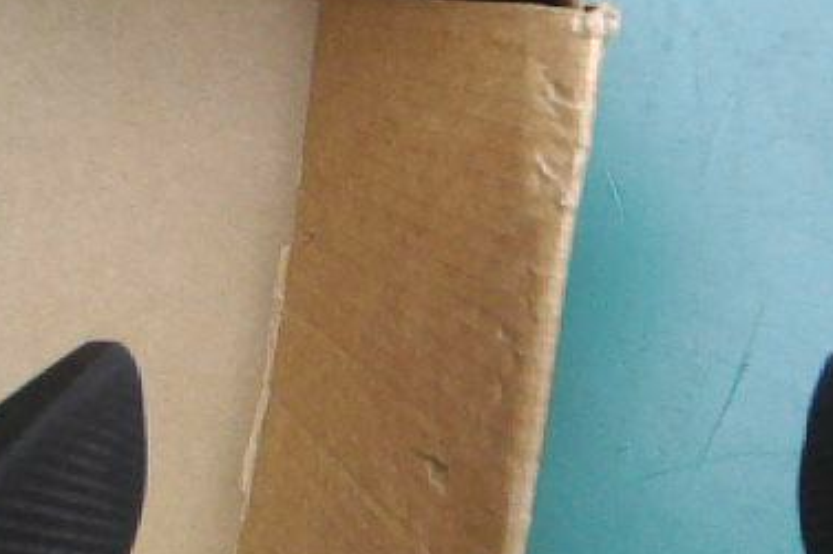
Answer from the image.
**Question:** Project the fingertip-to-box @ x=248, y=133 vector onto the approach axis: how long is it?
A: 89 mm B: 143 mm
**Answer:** B

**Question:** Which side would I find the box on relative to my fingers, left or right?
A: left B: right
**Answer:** A

